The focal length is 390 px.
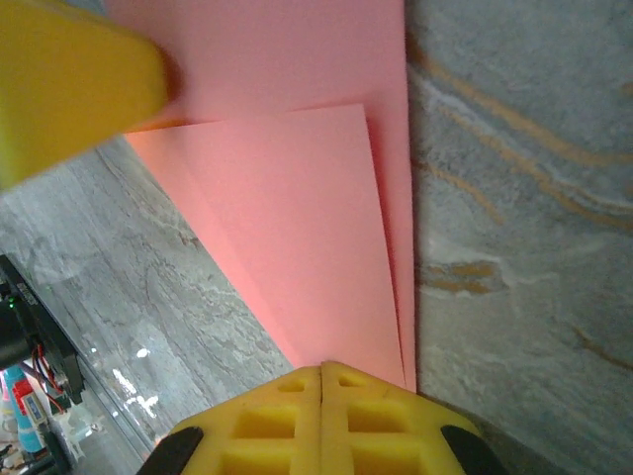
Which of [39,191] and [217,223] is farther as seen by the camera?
[39,191]

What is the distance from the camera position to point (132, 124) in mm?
87

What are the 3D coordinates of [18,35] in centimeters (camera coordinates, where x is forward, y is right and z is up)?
(6.7, -5.2, 3.6)

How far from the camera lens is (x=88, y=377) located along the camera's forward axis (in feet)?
1.041

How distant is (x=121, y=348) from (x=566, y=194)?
23.0 centimetres

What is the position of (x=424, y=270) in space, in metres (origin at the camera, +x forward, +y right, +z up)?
(0.067, 0.018, -0.006)

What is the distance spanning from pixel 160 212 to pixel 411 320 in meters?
0.094

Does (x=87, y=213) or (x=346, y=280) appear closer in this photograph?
(x=346, y=280)

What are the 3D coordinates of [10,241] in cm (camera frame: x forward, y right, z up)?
(37.1, -29.8, -0.4)

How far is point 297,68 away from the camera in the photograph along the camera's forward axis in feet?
0.227

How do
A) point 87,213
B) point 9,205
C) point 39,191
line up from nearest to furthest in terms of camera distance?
1. point 87,213
2. point 39,191
3. point 9,205

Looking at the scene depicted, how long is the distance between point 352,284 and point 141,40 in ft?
0.231

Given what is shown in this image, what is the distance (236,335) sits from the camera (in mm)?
120

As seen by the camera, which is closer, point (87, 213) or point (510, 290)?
point (510, 290)

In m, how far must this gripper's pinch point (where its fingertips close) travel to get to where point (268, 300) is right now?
0.025

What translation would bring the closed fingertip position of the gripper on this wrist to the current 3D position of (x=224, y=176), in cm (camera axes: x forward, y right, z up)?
(0.1, -2.4, 5.0)

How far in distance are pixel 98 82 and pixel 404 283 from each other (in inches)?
2.89

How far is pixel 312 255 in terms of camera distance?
8.2cm

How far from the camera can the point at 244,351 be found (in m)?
0.119

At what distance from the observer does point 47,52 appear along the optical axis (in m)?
0.071

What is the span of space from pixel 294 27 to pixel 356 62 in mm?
14

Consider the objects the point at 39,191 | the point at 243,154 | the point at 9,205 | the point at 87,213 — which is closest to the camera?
the point at 243,154

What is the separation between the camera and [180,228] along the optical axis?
4.84 inches

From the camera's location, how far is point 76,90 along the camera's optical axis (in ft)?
0.250

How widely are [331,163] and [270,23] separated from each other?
0.028 meters

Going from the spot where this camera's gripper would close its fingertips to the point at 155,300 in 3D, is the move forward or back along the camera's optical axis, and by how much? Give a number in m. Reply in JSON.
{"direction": "forward", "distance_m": 0.064}

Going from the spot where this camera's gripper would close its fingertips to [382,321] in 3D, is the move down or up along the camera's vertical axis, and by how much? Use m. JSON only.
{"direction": "up", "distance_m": 0.019}
